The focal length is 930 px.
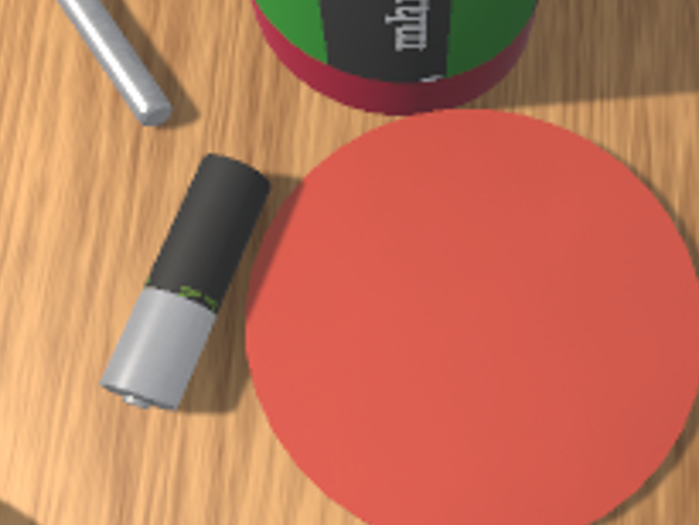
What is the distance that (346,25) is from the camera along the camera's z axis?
18.7 cm

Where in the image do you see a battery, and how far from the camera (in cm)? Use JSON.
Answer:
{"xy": [185, 284], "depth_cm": 19.2}

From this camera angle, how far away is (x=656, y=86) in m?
0.22

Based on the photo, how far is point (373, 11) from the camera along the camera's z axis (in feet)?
0.59

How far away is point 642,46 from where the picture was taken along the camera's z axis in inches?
8.68

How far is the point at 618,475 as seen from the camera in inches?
7.26

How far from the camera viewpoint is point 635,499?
0.19 m

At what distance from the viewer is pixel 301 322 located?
199 millimetres

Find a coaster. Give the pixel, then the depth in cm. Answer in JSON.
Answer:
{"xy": [475, 328], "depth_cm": 19.6}
